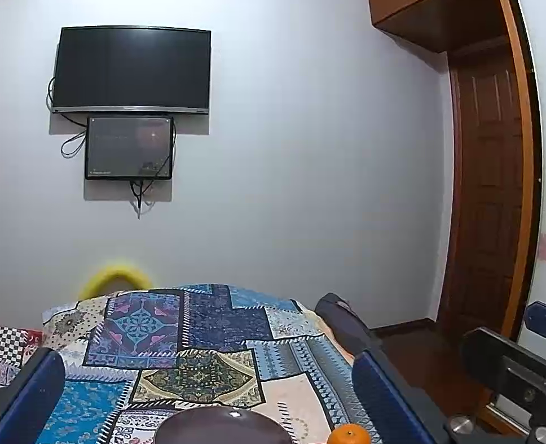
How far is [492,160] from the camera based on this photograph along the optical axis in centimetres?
189.0

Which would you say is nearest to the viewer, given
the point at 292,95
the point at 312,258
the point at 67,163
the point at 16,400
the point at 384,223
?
the point at 16,400

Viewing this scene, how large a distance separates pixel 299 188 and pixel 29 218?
1361mm

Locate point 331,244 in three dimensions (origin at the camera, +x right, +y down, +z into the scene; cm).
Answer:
(33.1, 12.1, 194.1)

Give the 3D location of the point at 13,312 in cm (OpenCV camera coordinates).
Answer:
(-124.1, 42.4, 129.2)

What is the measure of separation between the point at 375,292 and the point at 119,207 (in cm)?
159.6

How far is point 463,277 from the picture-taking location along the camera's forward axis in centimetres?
210.4

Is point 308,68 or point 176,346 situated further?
point 308,68

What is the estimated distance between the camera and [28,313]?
132.5 cm

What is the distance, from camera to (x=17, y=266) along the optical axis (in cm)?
129.2

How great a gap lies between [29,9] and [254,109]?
130.4 centimetres

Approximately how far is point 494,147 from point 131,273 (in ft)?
7.375

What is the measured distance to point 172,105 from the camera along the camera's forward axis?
1463 mm

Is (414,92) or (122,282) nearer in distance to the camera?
(122,282)

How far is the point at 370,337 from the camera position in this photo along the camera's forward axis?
1735mm

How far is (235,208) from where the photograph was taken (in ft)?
5.572

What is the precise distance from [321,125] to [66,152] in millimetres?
1303

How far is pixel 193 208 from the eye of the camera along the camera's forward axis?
161.7 centimetres

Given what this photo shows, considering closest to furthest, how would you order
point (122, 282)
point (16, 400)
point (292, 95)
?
point (16, 400) → point (122, 282) → point (292, 95)

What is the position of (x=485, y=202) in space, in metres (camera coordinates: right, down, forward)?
(1.397, -0.153, 1.957)

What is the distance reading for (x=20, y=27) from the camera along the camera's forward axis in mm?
1179

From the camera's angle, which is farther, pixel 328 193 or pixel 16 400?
pixel 328 193

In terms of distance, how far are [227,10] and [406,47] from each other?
125.6 centimetres
